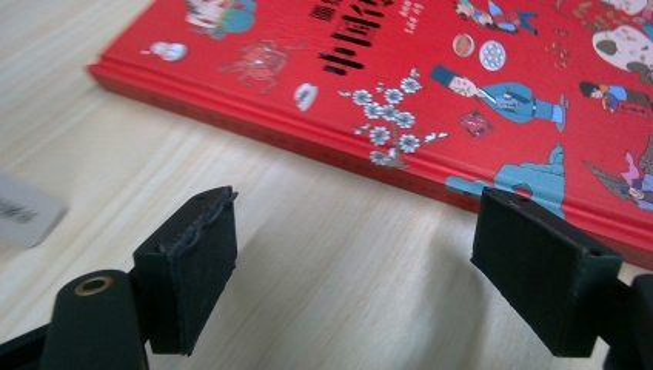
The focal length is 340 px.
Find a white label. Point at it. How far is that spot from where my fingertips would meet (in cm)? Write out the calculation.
Where the fingertips would meet: at (354, 207), depth ≈ 11.4 cm
White label: at (23, 208), depth ≈ 11.0 cm
Forward = object depth − fingertip depth = 11.0 − 11.4 = -0.4 cm
Right of the fingertips ≈ -11.0 cm
Down from the fingertips ≈ 0.0 cm
Distance = √(forward² + right² + down²) = √((-0.4)² + (-11.0)² + 0.0²) = 11.0 cm
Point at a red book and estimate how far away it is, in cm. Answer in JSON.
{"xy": [430, 70], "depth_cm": 13.0}
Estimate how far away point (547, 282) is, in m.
0.067
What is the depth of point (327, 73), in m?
0.129
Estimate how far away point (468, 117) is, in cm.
12.0
